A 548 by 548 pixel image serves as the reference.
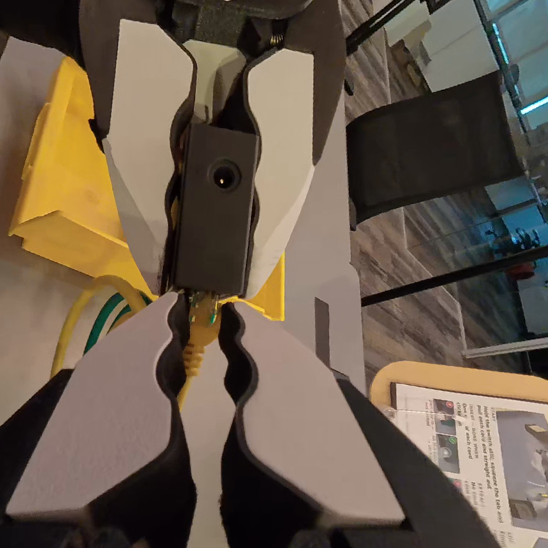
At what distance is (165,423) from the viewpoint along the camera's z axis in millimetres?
72

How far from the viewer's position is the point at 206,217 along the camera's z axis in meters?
0.130

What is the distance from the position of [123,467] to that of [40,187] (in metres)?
0.343

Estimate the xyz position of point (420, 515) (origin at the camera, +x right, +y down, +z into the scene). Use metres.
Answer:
(0.024, 0.040, 0.063)

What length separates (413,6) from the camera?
4911 mm

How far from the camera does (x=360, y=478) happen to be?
6.8 cm

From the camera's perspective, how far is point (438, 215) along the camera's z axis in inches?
189.03

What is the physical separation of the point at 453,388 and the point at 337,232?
0.501 m

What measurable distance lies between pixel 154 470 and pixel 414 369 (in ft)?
1.599

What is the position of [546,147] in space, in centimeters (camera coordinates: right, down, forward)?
(334.3, -149.8, 589.9)

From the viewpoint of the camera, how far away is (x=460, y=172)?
128.8 cm

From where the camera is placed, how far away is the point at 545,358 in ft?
16.953

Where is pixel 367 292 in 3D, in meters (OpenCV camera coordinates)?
(0.598, 0.153, 2.747)

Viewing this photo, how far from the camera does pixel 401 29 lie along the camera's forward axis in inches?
199.36

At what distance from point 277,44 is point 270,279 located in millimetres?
356

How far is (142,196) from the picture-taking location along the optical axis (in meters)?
0.133
